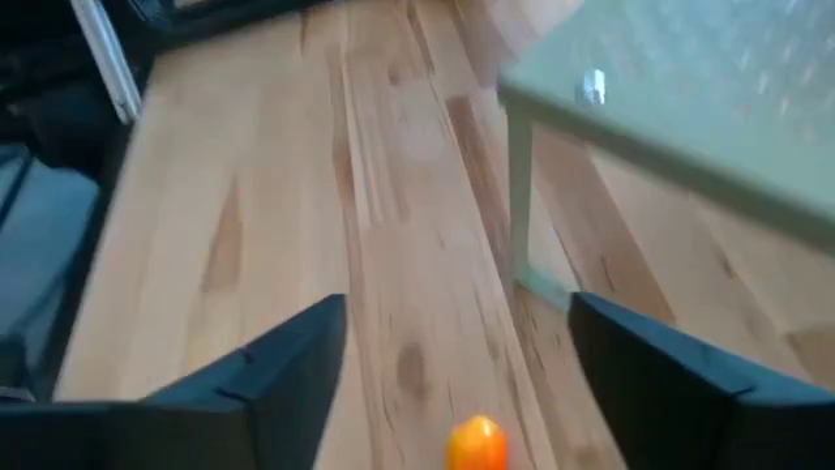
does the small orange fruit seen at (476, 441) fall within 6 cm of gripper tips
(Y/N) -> N
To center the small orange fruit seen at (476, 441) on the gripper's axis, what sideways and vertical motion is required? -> right by 1.3 cm, down by 10.6 cm
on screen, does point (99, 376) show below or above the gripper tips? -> below
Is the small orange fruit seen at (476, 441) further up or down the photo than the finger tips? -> down
